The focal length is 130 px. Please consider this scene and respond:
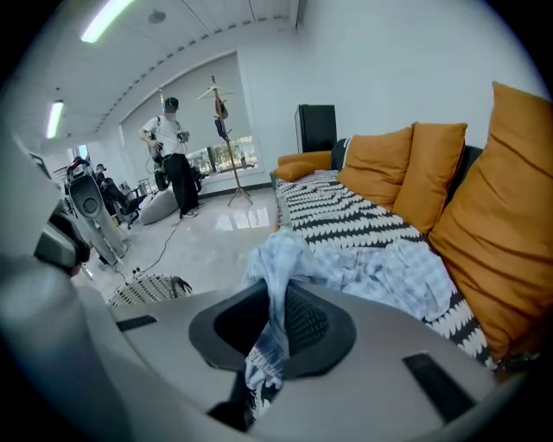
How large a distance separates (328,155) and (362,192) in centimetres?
84.7

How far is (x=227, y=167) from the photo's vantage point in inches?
91.51

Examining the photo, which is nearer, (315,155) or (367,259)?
(367,259)

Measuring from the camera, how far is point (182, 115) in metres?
1.77

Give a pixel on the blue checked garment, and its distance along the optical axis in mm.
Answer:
(389, 272), 167 mm

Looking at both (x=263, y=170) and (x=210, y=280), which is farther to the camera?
(x=263, y=170)

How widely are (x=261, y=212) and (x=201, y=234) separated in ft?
2.21

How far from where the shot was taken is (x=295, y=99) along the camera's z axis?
1550 mm

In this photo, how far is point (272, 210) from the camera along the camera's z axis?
57.50 inches

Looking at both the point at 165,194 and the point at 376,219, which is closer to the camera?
the point at 376,219

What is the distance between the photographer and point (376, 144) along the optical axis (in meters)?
0.46

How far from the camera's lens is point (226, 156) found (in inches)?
87.74

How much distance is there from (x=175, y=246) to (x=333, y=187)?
1438 mm

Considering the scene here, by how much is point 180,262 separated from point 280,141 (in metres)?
2.03

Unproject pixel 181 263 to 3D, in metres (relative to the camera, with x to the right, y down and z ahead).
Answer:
(-0.744, 0.373, 0.865)

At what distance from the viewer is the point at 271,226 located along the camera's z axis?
1.16m

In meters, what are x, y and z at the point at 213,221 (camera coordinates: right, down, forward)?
(-0.729, 0.058, 1.435)

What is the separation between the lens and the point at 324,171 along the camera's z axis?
1104 millimetres
